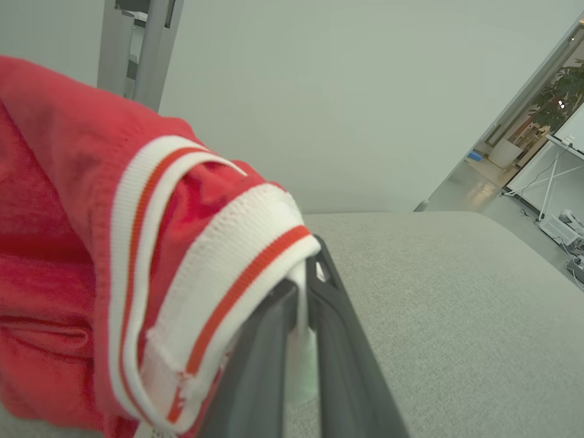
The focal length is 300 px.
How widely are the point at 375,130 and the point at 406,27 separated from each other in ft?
0.724

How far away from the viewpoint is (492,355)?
31.8 centimetres

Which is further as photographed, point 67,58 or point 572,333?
point 572,333

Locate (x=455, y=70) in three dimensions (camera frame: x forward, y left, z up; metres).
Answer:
(0.698, -0.390, 0.355)

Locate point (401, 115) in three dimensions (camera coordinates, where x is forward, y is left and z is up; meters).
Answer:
(0.722, -0.268, 0.253)

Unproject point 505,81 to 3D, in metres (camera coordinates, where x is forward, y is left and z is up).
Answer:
(0.828, -0.610, 0.393)

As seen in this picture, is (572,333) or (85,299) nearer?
(85,299)

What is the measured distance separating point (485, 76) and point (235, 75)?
2.242 ft

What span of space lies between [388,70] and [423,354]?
553 mm

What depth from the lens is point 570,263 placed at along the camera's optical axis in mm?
2337

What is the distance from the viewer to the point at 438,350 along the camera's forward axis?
0.933 feet

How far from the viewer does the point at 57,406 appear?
12.3 centimetres

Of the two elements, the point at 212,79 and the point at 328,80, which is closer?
the point at 212,79

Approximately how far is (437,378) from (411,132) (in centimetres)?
67.8

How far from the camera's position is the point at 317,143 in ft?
2.164

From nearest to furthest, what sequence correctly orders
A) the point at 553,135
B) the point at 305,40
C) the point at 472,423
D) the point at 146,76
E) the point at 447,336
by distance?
the point at 472,423, the point at 447,336, the point at 146,76, the point at 305,40, the point at 553,135

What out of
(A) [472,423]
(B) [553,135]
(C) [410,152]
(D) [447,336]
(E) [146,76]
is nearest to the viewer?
(A) [472,423]

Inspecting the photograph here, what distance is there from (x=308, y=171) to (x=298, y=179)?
0.091ft

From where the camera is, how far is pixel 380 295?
0.310m

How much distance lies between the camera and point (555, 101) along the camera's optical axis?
3.440 meters

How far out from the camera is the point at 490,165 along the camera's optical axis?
12.996 feet

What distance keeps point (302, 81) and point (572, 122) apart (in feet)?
11.989

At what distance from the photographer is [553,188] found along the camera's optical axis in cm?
292.8
